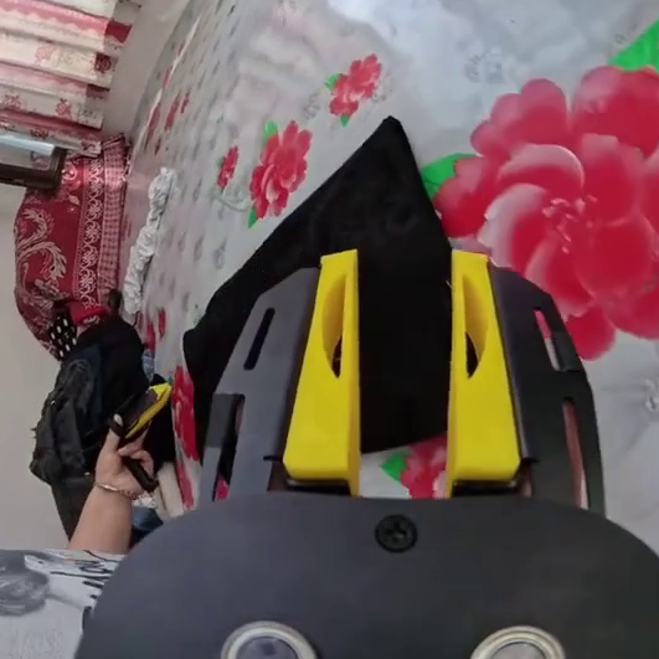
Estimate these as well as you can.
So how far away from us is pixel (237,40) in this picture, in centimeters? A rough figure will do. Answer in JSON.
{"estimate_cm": 59}

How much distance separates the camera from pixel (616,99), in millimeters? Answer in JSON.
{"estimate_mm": 126}

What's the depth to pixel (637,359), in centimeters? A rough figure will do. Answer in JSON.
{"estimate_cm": 14}

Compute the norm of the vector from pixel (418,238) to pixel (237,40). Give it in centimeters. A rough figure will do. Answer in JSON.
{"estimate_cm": 72}

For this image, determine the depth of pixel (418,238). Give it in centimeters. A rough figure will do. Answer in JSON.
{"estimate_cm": 24}

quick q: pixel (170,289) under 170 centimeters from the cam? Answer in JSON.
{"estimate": true}

